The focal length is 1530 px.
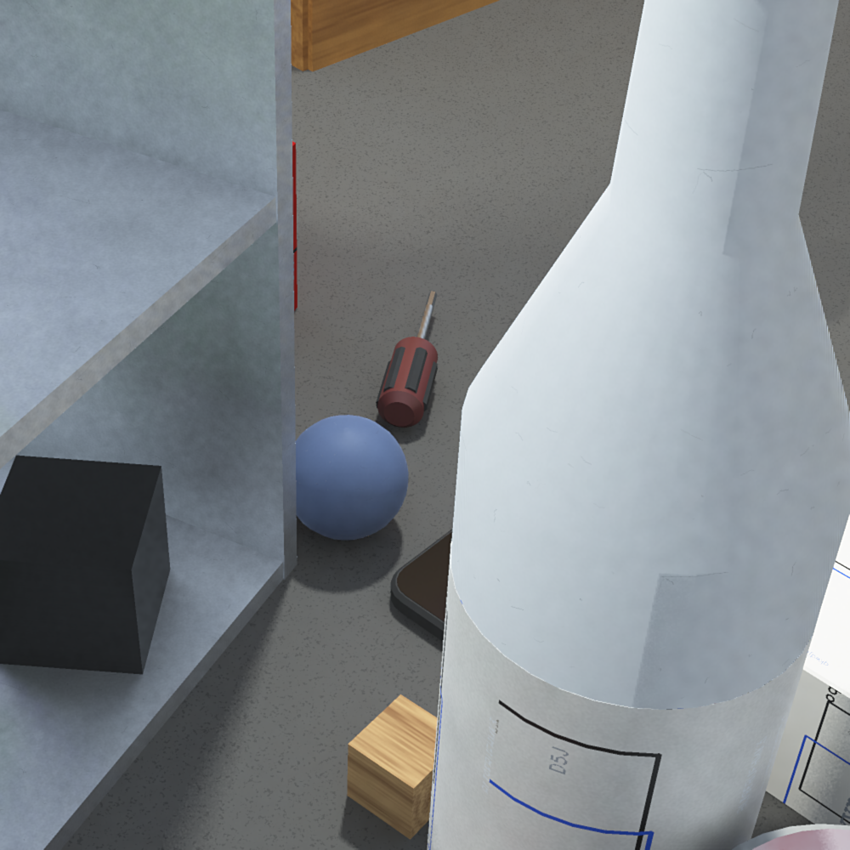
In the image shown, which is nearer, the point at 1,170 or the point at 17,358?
the point at 17,358

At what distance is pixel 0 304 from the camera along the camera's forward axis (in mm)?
375

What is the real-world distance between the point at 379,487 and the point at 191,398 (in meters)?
0.069

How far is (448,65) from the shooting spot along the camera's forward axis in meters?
0.811

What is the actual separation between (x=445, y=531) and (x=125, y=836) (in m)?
0.159

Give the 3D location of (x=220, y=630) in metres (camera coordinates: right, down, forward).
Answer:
(-0.065, 0.065, 0.485)

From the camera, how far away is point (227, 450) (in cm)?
49.1

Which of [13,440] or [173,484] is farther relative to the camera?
[173,484]

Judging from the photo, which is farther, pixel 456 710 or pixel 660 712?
pixel 456 710

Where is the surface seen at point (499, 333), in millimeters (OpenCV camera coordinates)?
(31, -38, 628)

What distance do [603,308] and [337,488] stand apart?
25.6cm

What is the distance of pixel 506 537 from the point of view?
0.278 meters

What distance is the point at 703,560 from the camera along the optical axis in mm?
262

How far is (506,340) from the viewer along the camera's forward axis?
285 mm

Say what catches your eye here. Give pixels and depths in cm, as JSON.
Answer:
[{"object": "screwdriver", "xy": [410, 376], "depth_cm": 57.4}, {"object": "ball", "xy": [348, 477], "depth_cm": 50.3}]

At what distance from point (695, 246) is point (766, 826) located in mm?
255

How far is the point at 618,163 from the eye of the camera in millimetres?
253

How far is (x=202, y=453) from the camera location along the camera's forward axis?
0.497 meters
